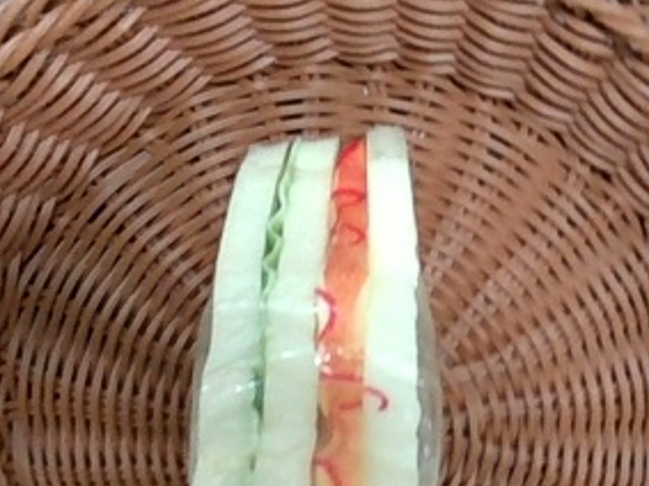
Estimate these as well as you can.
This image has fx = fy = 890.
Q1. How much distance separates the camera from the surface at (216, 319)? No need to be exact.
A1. The surface at (216, 319) sits about 21 centimetres away.

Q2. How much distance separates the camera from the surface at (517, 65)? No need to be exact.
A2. The surface at (517, 65) sits about 26 centimetres away.

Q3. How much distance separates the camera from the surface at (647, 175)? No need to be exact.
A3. The surface at (647, 175) sits about 26 centimetres away.

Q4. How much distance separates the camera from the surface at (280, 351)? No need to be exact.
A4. The surface at (280, 351) sits about 20 centimetres away.

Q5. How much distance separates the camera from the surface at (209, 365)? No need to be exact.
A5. The surface at (209, 365) sits about 21 centimetres away.

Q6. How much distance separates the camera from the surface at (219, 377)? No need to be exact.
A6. The surface at (219, 377) sits about 20 centimetres away.

